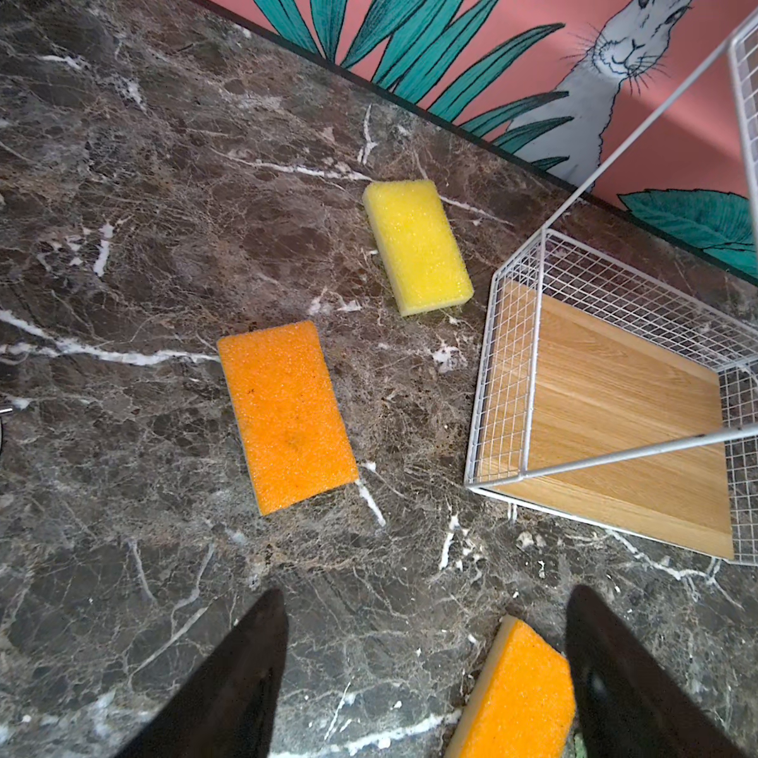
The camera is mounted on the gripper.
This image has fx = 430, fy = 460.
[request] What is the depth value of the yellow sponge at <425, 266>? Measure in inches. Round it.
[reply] Around 15 in.
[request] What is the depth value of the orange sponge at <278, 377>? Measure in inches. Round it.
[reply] Around 12 in.
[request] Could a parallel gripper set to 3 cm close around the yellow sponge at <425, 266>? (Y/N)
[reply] N.
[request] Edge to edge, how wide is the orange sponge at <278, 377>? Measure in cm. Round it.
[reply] Maybe 7 cm.
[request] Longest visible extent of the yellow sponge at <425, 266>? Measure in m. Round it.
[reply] Somewhere around 0.12 m.
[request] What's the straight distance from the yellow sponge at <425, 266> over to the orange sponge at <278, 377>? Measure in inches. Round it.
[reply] ~6 in
